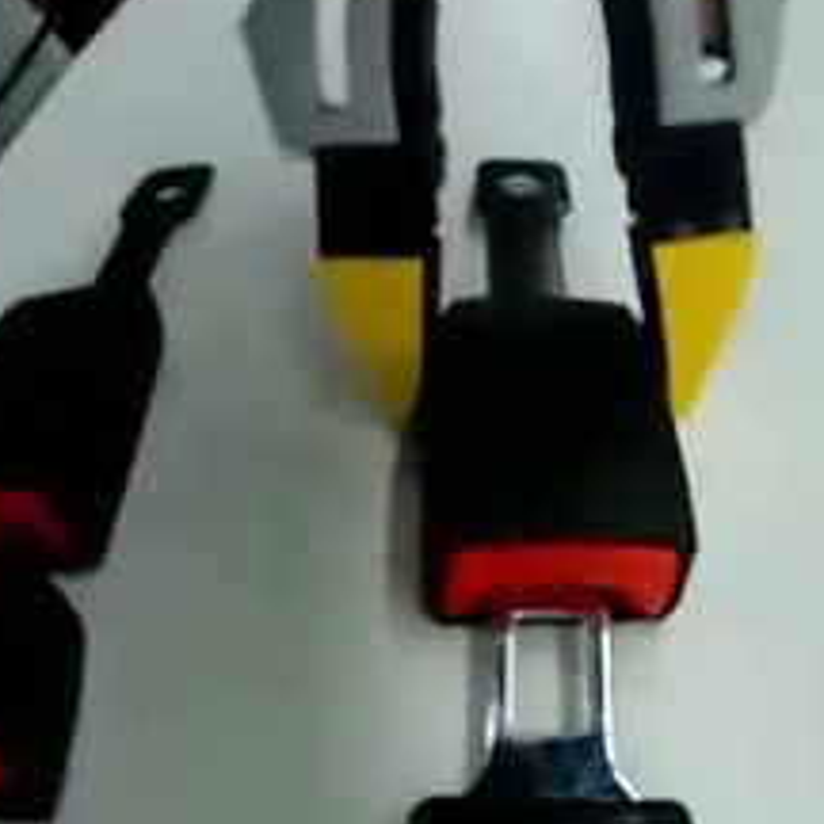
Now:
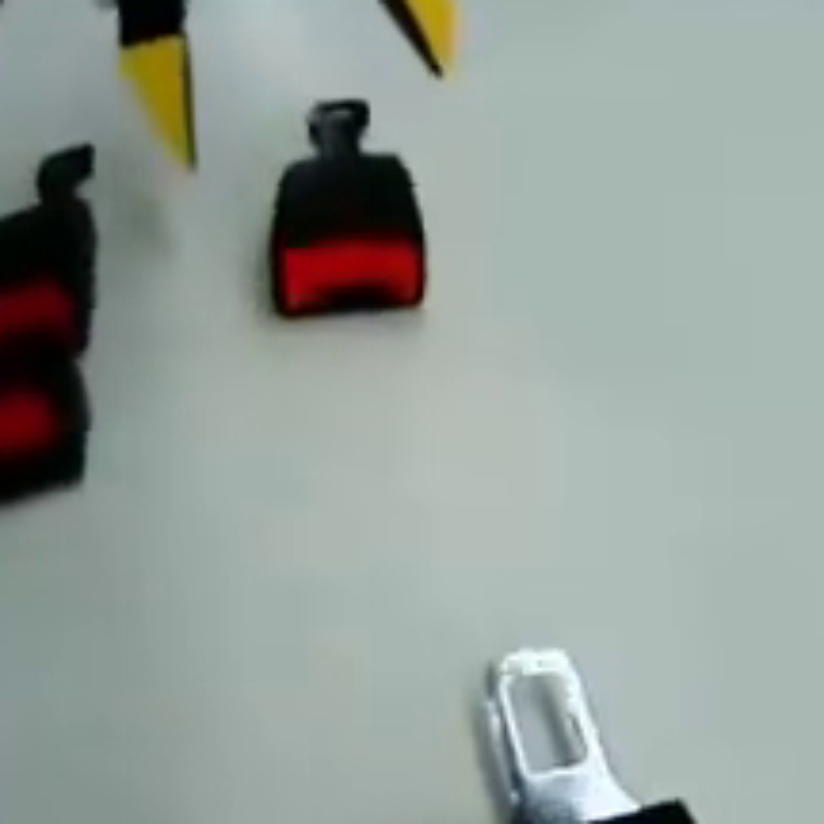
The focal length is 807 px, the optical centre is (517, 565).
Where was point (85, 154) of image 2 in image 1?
[199, 180]
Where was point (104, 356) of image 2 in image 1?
[125, 583]
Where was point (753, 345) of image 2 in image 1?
out of view
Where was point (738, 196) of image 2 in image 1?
out of view
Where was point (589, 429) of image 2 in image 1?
out of view
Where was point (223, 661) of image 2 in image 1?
out of view
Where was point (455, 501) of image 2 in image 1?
out of view
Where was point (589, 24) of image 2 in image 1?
out of view
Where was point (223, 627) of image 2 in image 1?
out of view
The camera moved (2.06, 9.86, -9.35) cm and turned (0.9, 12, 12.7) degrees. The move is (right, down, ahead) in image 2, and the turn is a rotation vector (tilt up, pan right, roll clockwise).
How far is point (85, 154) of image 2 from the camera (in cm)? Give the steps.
Match in image 1: (199, 180)
Lens distortion: too large to triangulate
Depth by eye ≈ 29.9 cm
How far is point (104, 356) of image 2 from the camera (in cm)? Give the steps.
Match in image 1: (125, 583)
Lens distortion: too large to triangulate
Depth by eye ≈ 23.7 cm
